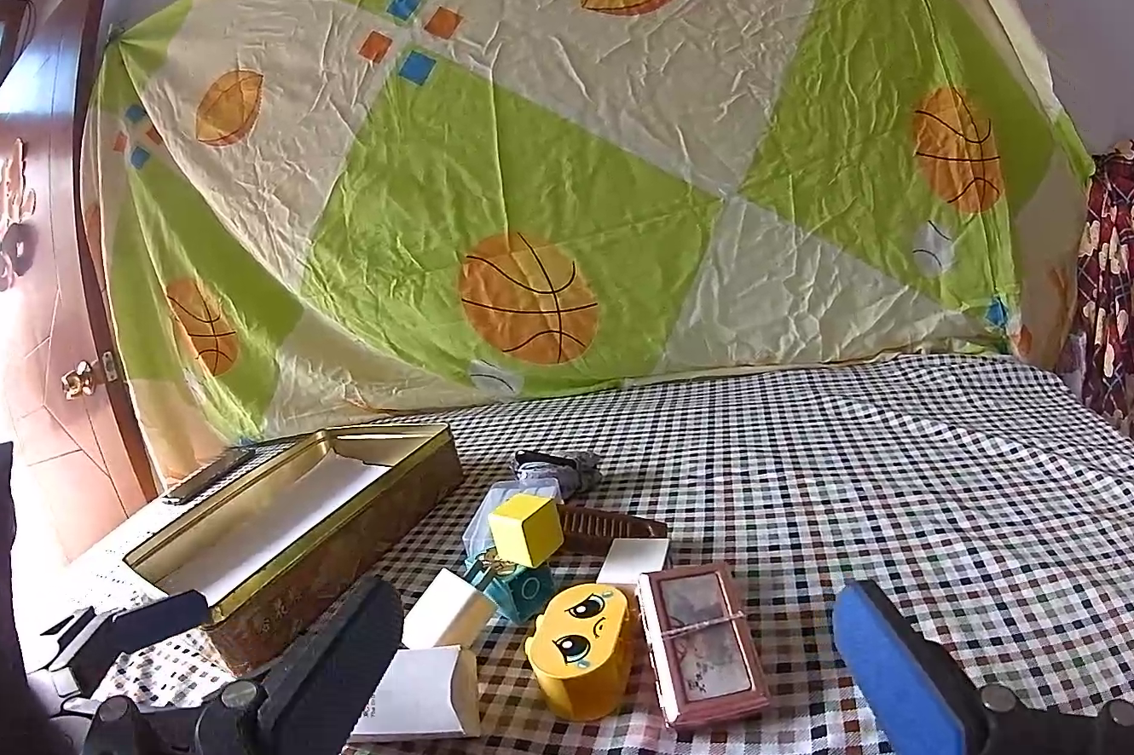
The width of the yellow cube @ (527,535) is 1.5 in.
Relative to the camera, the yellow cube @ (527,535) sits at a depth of 10.3 in.
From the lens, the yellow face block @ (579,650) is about 8.1 in away.
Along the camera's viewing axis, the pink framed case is 7.9 in out.
